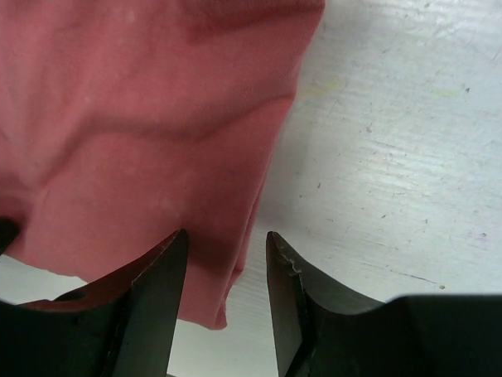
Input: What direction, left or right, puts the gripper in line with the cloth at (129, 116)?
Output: Left.
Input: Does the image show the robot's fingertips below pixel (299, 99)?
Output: Yes.
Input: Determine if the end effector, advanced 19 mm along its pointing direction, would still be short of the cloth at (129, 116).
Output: Yes.
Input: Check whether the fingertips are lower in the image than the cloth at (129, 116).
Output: Yes.
